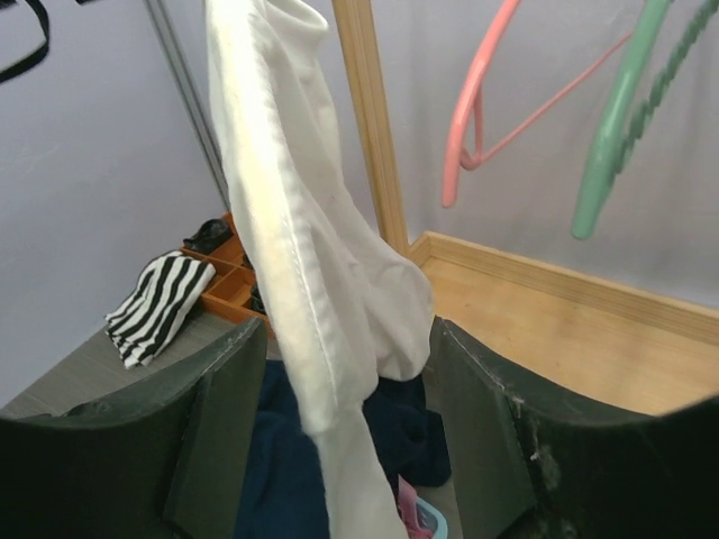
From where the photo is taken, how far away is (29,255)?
74.6 centimetres

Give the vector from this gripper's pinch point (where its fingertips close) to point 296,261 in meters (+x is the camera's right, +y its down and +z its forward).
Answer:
(-0.015, -0.022, -0.015)

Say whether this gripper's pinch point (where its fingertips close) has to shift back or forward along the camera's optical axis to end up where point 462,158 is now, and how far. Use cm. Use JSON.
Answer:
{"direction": "forward", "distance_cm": 13.4}

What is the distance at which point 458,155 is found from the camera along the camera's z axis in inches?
10.68

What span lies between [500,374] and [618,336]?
62.2cm

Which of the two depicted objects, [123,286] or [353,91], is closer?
[353,91]

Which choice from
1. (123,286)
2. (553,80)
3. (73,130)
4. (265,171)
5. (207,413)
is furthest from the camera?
(123,286)

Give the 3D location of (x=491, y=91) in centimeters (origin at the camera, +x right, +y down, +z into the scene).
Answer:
(19.8, -26.3, 62.9)

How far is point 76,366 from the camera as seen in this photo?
754 millimetres

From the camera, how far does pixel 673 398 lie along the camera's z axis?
1.738 feet

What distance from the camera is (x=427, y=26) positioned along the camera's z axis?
2.037ft

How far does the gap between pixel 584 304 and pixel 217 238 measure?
67.3 centimetres

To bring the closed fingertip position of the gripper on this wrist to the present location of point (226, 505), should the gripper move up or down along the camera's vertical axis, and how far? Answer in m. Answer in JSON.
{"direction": "down", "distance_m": 0.037}

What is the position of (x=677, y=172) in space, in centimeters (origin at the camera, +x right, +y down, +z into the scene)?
(42.3, -13.3, 56.9)

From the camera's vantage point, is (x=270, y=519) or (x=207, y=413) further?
(x=270, y=519)

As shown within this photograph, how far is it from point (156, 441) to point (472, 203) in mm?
747

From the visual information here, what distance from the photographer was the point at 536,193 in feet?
2.26

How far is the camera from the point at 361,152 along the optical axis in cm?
80.6

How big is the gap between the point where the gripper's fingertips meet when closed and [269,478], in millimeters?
261

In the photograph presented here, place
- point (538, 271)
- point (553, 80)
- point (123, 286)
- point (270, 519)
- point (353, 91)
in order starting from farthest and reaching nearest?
point (123, 286), point (538, 271), point (553, 80), point (353, 91), point (270, 519)

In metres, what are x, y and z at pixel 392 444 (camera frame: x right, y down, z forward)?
(0.035, 0.152, 0.395)

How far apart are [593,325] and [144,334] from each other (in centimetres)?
72.0

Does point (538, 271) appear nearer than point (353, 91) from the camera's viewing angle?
No

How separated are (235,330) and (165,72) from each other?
0.93 meters

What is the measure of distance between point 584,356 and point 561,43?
16.09 inches

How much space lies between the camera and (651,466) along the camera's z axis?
4.4 cm

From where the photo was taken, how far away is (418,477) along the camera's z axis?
1.491ft
